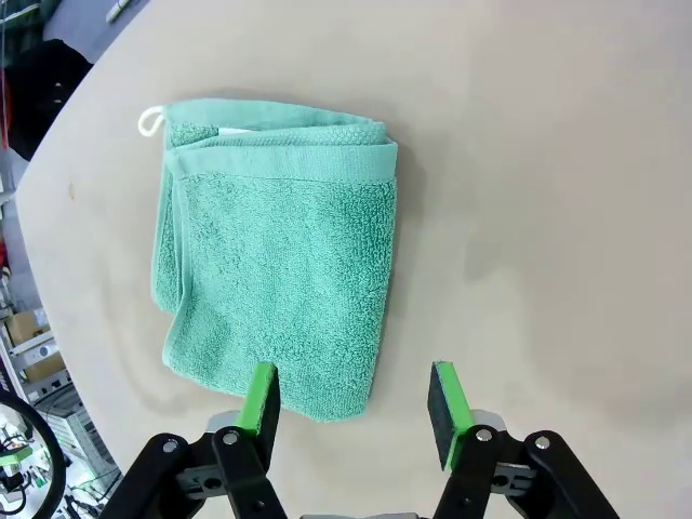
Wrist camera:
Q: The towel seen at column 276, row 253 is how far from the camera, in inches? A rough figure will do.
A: Its depth is about 9 in.
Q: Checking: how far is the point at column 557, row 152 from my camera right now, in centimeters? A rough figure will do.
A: It's roughly 17 cm from the lens.
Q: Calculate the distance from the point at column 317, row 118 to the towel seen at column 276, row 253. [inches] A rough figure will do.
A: roughly 3 in
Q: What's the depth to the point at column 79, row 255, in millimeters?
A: 414 mm, roughly.
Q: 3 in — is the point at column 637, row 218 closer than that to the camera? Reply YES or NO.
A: NO.
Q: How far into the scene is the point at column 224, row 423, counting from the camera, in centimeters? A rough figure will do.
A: 10 cm from the camera.
